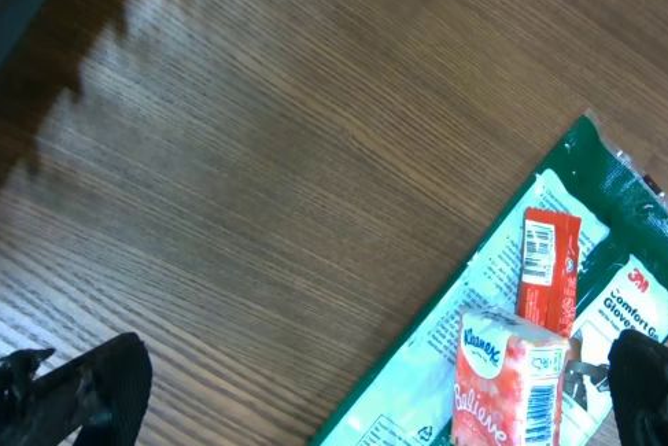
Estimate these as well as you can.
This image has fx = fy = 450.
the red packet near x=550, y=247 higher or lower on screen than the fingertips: higher
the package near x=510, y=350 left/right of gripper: right
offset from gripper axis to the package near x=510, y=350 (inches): 2.2 right / 2.7 down
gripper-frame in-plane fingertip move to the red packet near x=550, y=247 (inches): 3.4 right / 2.0 down
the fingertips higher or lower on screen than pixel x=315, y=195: lower
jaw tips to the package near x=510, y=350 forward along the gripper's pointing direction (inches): 2.8
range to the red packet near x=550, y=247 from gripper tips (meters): 0.161
